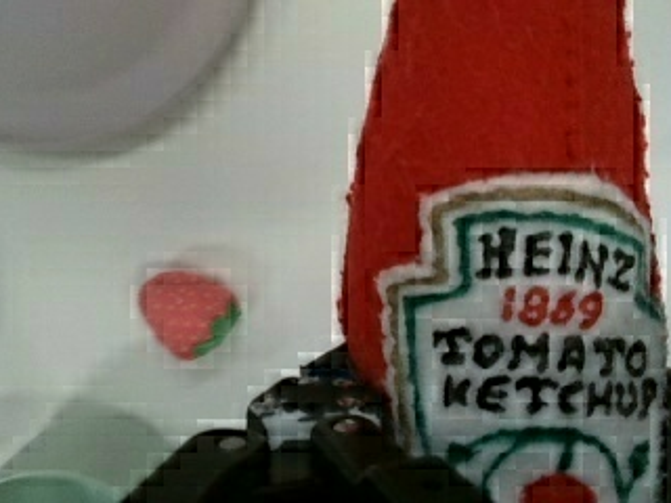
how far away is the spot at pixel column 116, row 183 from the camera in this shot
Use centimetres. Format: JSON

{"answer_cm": 37.9}

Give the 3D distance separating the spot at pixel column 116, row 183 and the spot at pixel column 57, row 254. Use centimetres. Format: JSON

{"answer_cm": 5.3}

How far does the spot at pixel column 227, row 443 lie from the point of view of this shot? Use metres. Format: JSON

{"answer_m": 0.103}

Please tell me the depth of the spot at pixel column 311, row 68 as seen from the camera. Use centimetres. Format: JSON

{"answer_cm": 37.6}

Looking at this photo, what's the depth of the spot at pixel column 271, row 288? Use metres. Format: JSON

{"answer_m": 0.372}

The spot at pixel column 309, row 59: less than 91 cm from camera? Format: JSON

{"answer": true}

